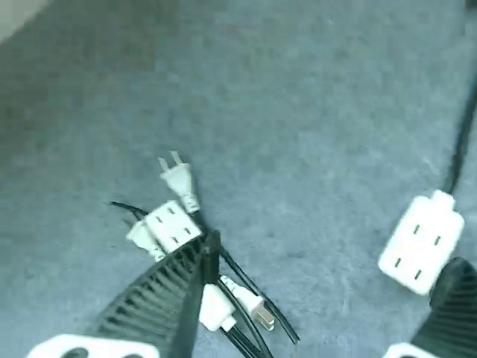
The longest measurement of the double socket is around 6cm.
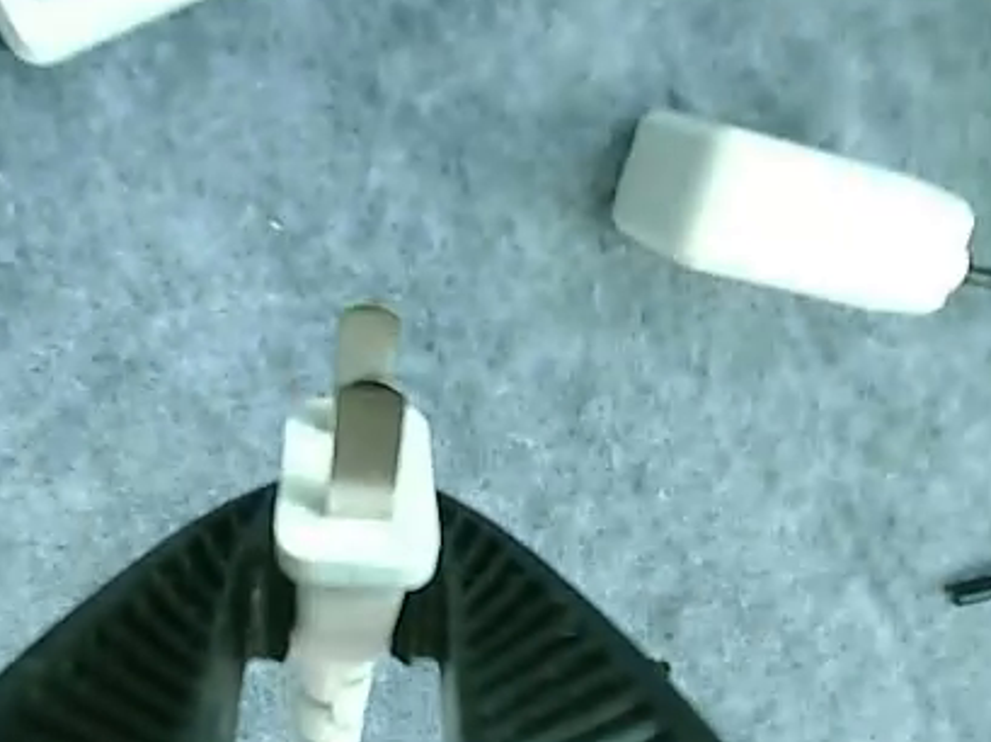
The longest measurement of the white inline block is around 5cm.
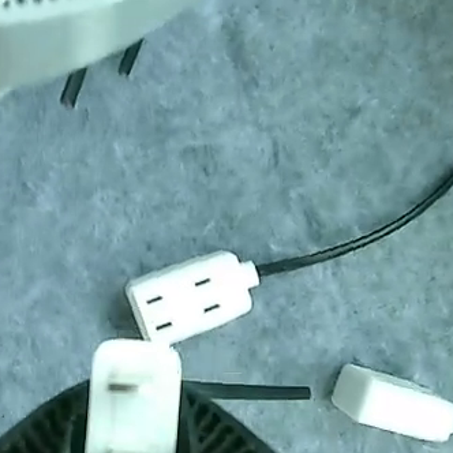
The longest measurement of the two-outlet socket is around 6cm.
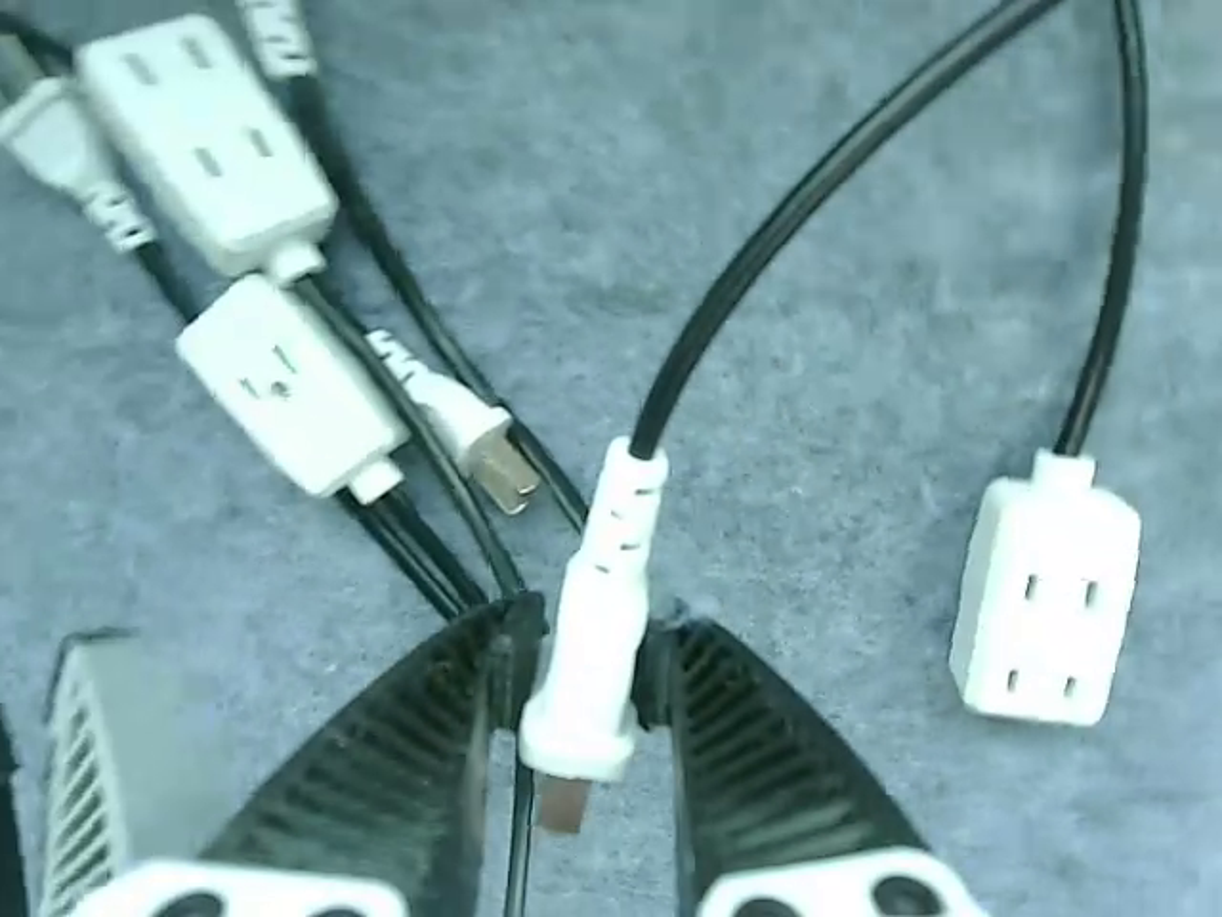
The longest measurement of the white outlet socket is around 6cm.
